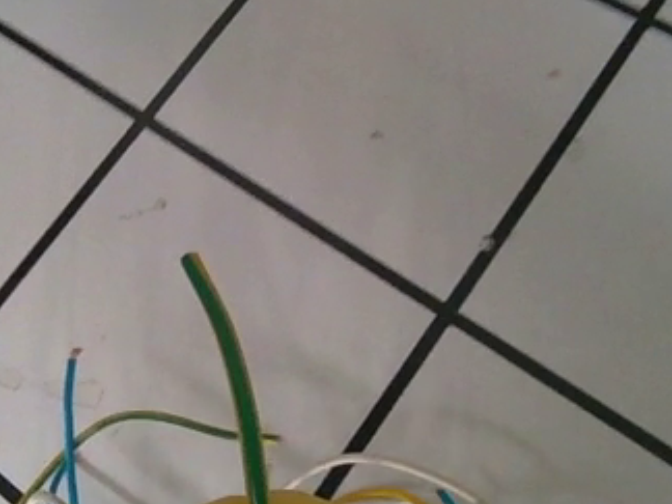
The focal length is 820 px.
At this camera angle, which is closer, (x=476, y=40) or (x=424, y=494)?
(x=424, y=494)

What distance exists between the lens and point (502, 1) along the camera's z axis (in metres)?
0.24

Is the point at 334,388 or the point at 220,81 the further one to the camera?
the point at 220,81

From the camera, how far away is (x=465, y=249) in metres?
0.21

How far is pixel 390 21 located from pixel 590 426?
0.12m

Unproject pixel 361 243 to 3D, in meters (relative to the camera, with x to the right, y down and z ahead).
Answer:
(0.006, -0.002, 0.215)

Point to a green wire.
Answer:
[239,395]

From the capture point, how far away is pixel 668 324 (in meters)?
0.21

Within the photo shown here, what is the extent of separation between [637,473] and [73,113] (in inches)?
6.85

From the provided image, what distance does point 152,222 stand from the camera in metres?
0.22

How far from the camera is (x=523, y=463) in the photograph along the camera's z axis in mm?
197

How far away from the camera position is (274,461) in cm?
19.9

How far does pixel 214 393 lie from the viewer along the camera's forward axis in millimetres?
204

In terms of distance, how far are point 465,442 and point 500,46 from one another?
0.353 feet

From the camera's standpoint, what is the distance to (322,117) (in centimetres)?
22.7

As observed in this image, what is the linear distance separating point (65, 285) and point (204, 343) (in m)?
0.04

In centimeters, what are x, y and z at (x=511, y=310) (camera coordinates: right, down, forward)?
(4.3, 1.4, 20.9)

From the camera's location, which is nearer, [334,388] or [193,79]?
[334,388]
